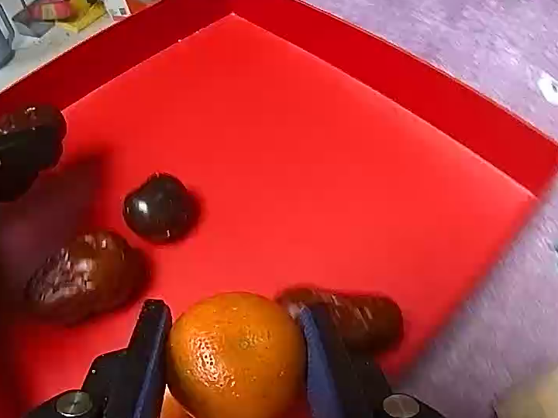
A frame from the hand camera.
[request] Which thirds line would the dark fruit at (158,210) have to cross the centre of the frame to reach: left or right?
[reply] right
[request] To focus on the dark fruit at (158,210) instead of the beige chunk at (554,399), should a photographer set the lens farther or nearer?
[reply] farther
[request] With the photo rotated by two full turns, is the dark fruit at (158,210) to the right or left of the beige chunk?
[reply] left
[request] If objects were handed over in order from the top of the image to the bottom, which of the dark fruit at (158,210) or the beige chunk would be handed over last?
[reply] the beige chunk
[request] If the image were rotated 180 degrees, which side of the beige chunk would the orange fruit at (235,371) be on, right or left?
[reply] right
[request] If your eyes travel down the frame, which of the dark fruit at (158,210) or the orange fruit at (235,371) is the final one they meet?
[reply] the orange fruit
